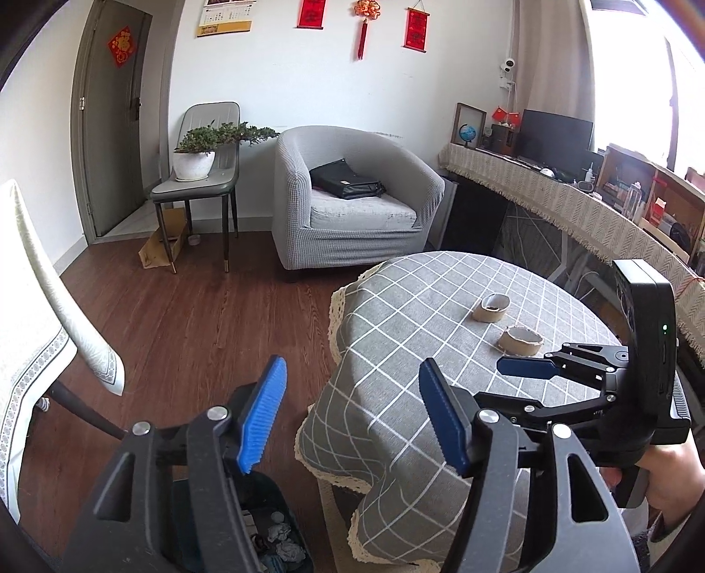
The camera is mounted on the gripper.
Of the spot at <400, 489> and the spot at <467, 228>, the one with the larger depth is the spot at <467, 228>.
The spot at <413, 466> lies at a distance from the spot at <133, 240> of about eighty inches.
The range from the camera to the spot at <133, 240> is fifty-five inches.
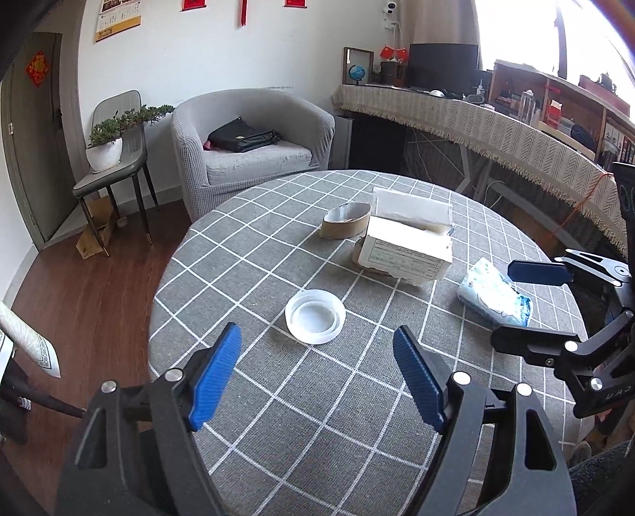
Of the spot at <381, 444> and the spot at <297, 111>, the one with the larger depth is the spot at <297, 111>.
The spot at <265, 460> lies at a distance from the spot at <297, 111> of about forty-nine inches.
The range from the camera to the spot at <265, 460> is four inches.
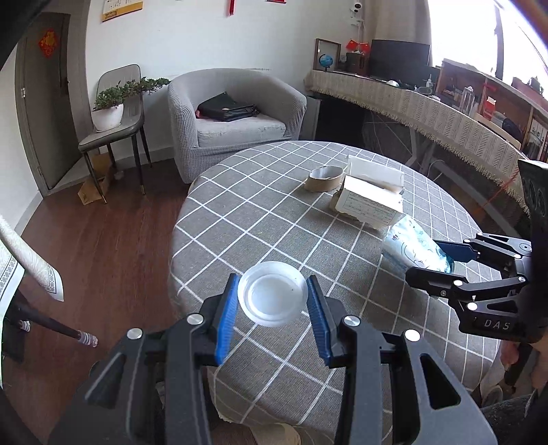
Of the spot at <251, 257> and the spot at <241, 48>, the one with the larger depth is the spot at <241, 48>.
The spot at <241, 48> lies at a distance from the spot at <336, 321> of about sixty-five inches.
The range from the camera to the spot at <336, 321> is three inches.
